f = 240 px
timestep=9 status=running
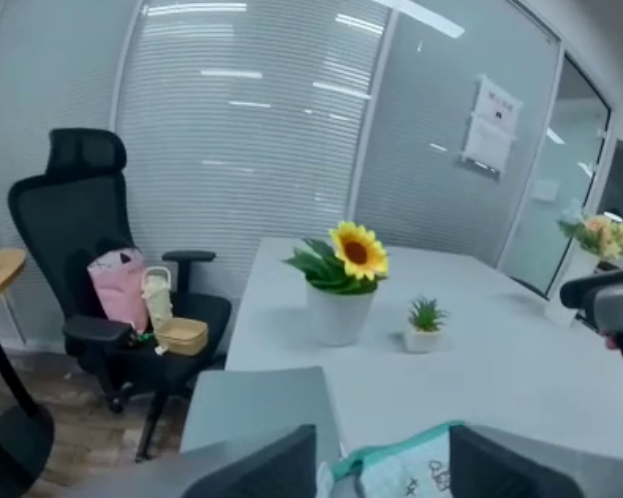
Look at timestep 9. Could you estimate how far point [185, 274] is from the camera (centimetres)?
about 109.5 centimeters

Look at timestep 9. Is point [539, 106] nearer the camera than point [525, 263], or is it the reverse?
point [539, 106]

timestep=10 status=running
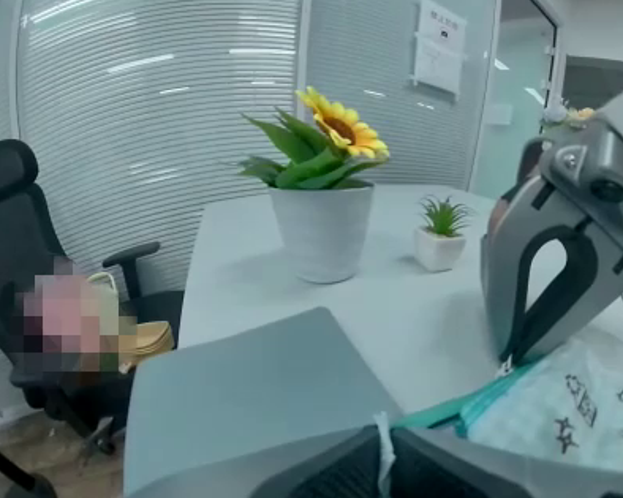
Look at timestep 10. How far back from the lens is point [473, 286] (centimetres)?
about 21.9 centimeters

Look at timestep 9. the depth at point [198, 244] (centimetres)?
about 113.1 centimeters

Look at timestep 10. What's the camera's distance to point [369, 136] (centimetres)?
about 22.9 centimeters

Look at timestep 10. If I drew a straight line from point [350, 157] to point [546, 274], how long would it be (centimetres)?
about 31.4 centimeters

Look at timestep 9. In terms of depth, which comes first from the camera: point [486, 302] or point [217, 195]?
point [486, 302]

